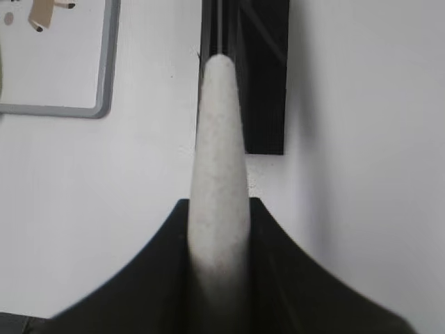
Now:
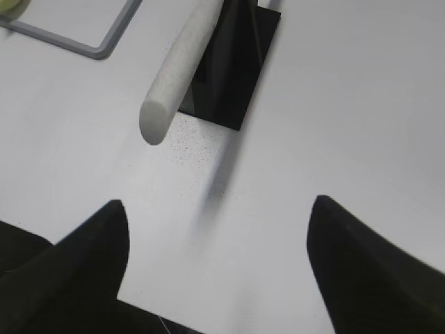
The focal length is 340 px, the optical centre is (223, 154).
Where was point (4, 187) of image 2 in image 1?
[71, 285]
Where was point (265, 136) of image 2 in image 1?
[313, 152]
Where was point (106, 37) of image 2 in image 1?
[99, 91]
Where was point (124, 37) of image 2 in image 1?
[117, 83]
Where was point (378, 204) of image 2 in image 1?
out of view
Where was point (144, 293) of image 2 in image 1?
out of view
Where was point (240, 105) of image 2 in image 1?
[273, 124]
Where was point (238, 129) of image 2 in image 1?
[279, 154]
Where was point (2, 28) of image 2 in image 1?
out of view
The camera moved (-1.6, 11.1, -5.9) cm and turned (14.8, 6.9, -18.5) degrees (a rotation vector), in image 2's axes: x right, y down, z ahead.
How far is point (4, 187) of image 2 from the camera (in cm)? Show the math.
In image 1: (71, 285)
Lens distortion: small
Corrected for the turn = (71, 285) rotated by (-14.8, -6.9, 18.5) degrees = (-64, 335)
Shift in y = 335 - 187 = 148 px
Pixels from centre = 335 - 154 = 181 px
Depth = (focal length × move down - pixels from centre × move ahead) / shift = (340 × 11.1 - 181 × (-5.9)) / 148 = (3774 - (-1067.9)) / 148 = 4841.9 / 148 = 32.7 cm
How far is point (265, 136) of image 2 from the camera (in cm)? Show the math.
In image 1: (313, 152)
Lens distortion: small
Corrected for the turn = (313, 152) rotated by (-14.8, -6.9, 18.5) degrees = (255, 262)
Shift in y = 262 - 136 = 126 px
Pixels from centre = 262 - 154 = 108 px
Depth = (focal length × move down - pixels from centre × move ahead) / shift = (340 × 11.1 - 108 × (-5.9)) / 126 = (3774 - (-637.2)) / 126 = 4411.2 / 126 = 35.0 cm
